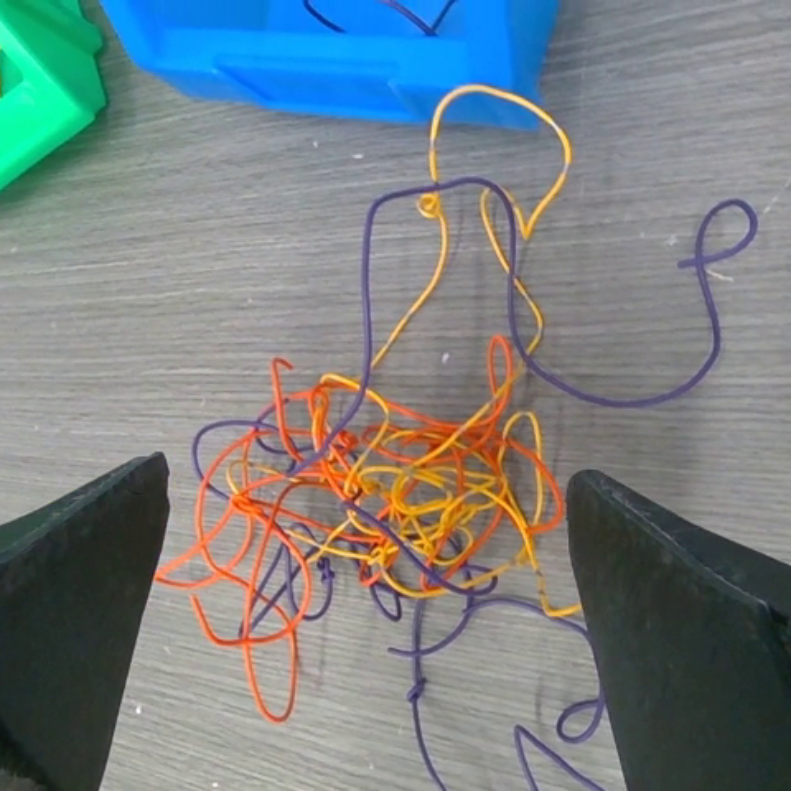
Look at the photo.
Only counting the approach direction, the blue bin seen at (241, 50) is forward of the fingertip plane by 6.6 in.
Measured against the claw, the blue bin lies left.
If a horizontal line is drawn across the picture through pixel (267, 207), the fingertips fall below it.
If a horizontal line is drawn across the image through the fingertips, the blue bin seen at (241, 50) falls above it.
